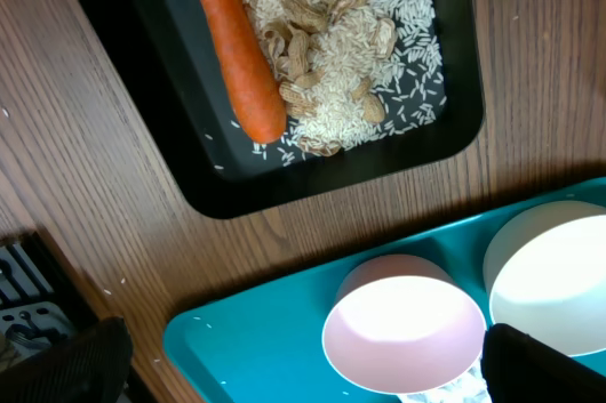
- Going by the picture, should the black tray at (152,32) be shifted left or right to make it less off-centre?
- Right
- If the small pink round bowl at (404,330) were pushed a little toward the left edge of the frame, would it get farther from the centre?
- No
- After a horizontal flip (left swapped with right), which half of the image would the part of the black tray at (152,32) be in, right or left?
- Right
